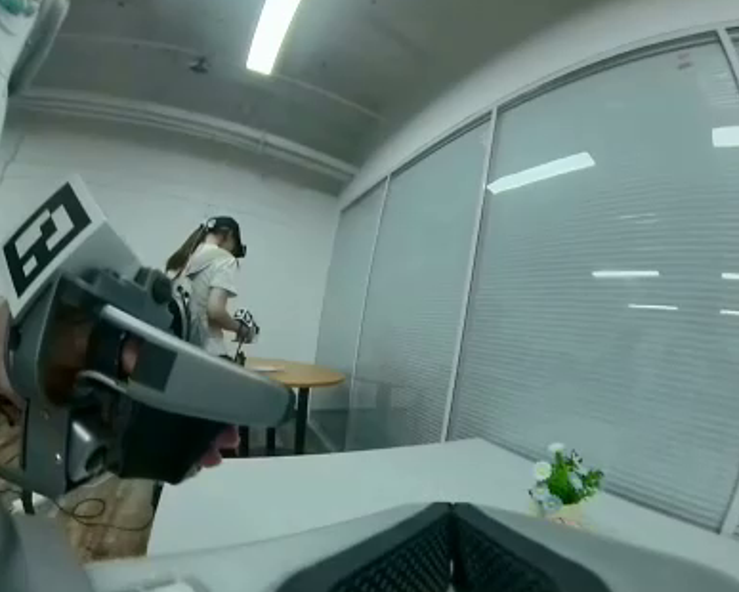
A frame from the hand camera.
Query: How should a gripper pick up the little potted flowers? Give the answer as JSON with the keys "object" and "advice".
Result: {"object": "small potted flowers", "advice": "Grip the pot gently near its base, keep it upright, and avoid squeezing the flowers or leaves."}
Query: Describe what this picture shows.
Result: A room with frosted glass panels along one side, where a hand holds a grey gripper device with a black-and-white marker over a white table with a small pot of flowers, while a person in a headset stands by a round table in the background.
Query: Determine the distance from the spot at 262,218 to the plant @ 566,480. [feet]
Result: 11.4 ft
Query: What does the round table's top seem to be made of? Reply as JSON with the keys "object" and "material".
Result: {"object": "round table top", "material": "wood or a wood-look laminate"}
